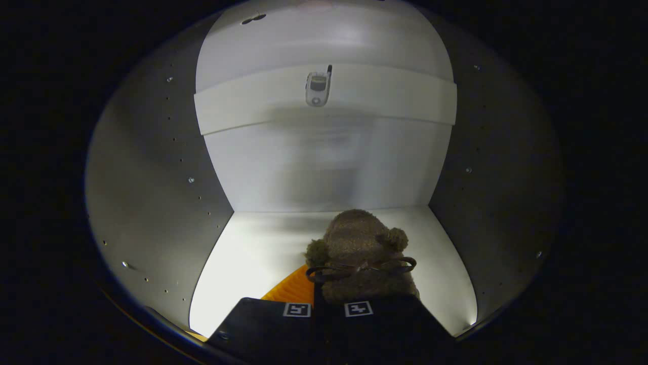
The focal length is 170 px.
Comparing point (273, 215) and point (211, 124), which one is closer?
point (211, 124)

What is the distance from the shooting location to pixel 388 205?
10.05 inches

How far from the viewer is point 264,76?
0.134 meters

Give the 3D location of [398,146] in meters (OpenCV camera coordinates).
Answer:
(0.089, -0.062, 0.191)

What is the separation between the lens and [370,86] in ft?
0.479

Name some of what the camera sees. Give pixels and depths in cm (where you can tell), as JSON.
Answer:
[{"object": "shoe cabinet", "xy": [324, 167], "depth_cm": 21.1}, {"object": "flip phone", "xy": [318, 87], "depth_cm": 14.8}, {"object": "slipper", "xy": [362, 243]}]

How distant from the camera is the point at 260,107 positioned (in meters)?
0.159

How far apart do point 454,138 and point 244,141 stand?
0.923ft

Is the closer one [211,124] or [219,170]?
[211,124]

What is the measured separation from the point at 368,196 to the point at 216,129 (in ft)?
0.796

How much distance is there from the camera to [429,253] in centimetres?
17.3

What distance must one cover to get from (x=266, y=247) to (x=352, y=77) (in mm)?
261

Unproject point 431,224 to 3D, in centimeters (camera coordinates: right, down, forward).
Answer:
(16.2, 6.3, 22.0)

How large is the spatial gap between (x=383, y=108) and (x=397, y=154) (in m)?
0.070

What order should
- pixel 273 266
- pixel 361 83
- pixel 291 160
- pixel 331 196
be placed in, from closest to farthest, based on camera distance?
1. pixel 361 83
2. pixel 273 266
3. pixel 291 160
4. pixel 331 196

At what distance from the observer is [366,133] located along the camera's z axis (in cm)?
18.3

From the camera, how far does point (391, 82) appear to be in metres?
0.141

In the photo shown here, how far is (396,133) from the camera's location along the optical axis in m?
0.180
